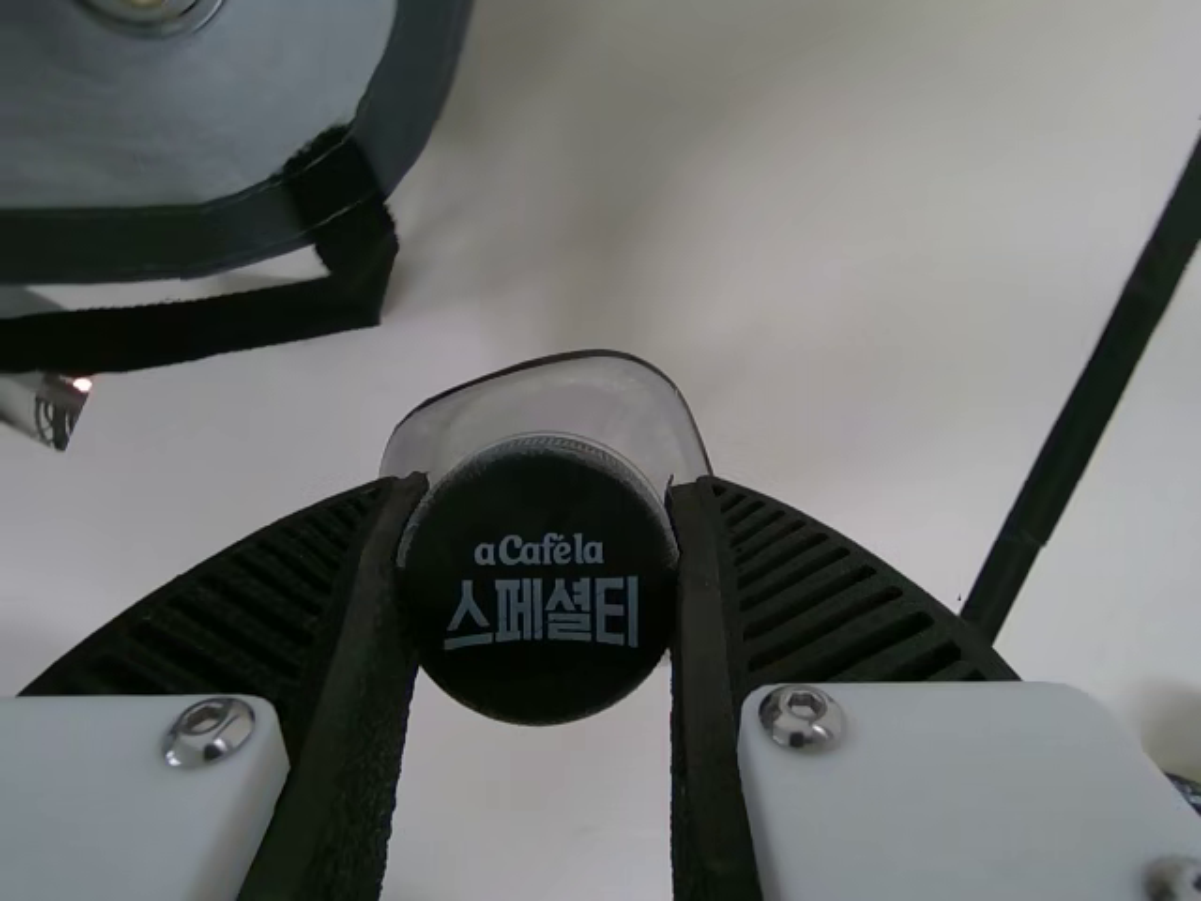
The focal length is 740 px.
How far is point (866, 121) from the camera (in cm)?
29.8
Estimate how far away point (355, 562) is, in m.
0.095
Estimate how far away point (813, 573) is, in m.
0.091
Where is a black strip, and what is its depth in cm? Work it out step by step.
Pixel: (1156, 273)
Edge pixels: (1077, 381), (1118, 402)
Size in the image = √((1118 − 1077)² + (402 − 381)²) = 46 px
Real size ≈ 1.8 cm
Distance = focal length × real size / size in the image = 740 × 1.8 / 46 = 29.0 cm
